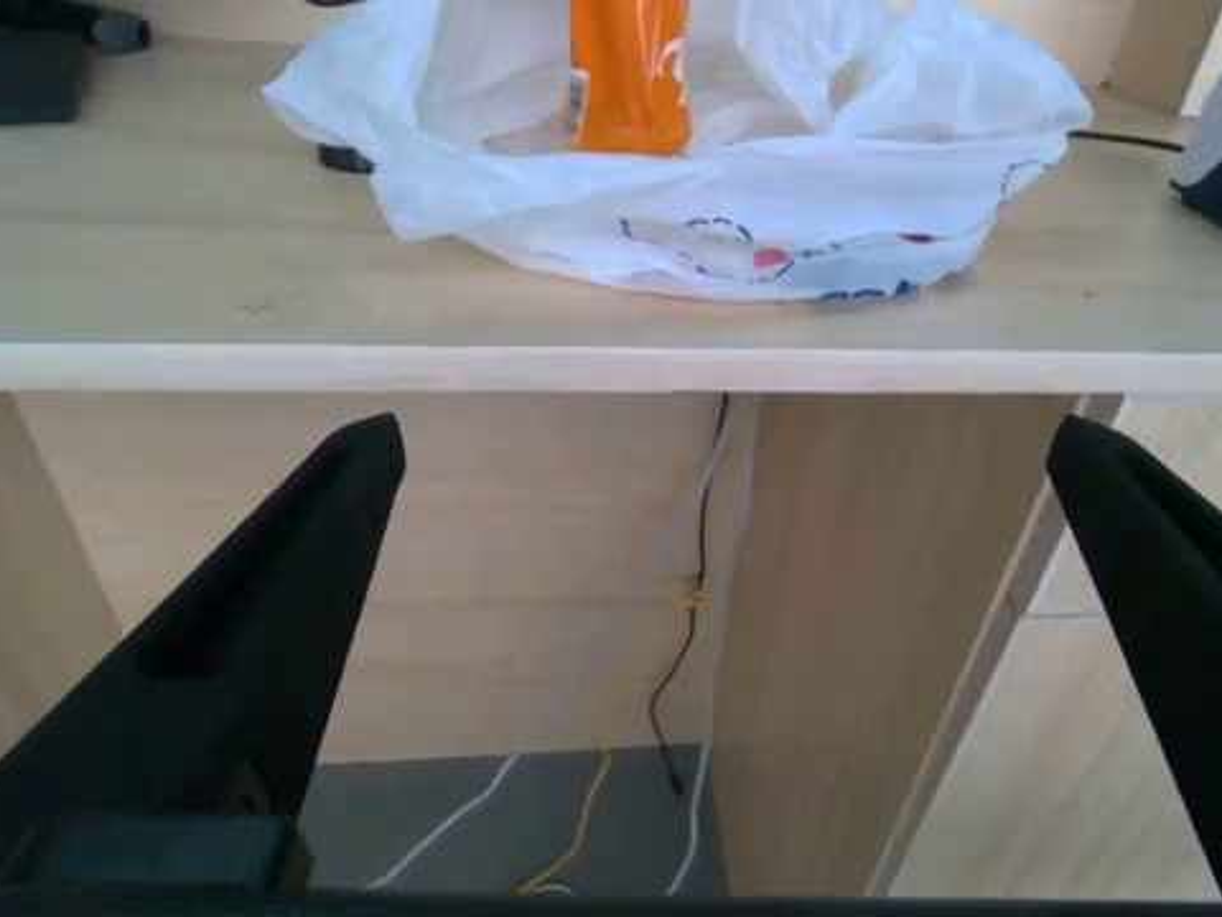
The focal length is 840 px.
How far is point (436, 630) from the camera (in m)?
1.05
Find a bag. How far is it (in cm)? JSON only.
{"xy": [884, 110], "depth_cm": 40.1}
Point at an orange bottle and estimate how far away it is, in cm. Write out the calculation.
Pixel: (630, 92)
Edges: (574, 77), (681, 77)
Span in the image = 681 - 574 = 107 px
Physical span ≈ 5.2 cm
Depth = focal length * physical span / span in the image = 840 * 5.2 / 107 = 40.8 cm
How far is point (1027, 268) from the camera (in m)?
0.37
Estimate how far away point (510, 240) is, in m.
0.33
